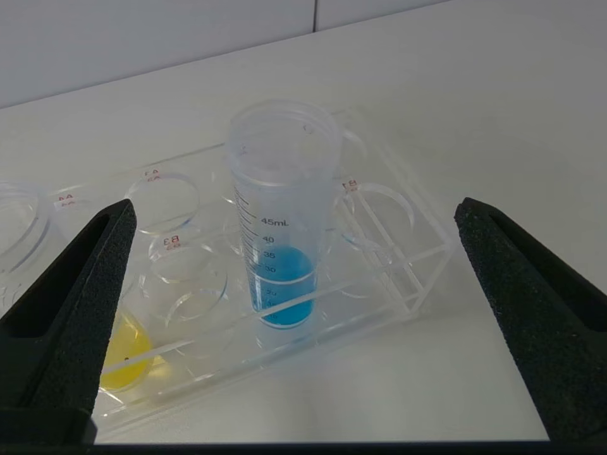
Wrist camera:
The 3D distance between the yellow-liquid tube at (128, 353) and pixel (579, 419) comes to 146 millimetres.
The 3D distance between pixel (131, 405) and pixel (210, 141) comes to 174 millimetres.
The 3D distance between pixel (497, 380) and pixel (133, 289) comes to 188 millimetres.
The 3D distance between pixel (563, 178) and pixel (114, 175) comes to 291 millimetres.
